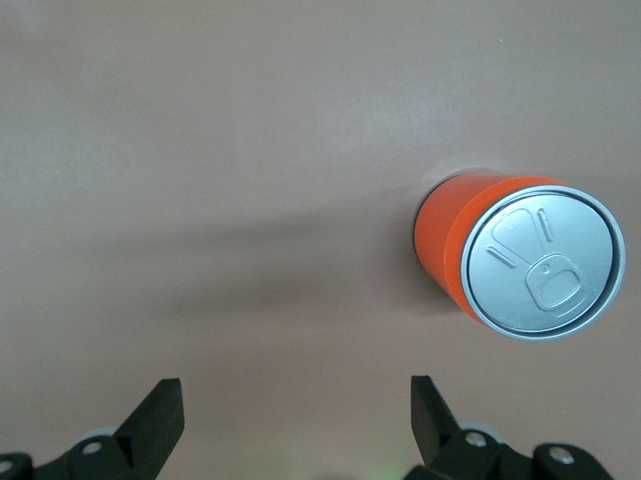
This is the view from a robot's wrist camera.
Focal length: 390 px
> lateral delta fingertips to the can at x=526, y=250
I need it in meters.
right: 0.219 meters
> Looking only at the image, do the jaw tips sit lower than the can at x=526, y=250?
yes
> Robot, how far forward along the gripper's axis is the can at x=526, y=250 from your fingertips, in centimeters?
around 22.9 centimeters
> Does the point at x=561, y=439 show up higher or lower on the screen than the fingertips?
lower
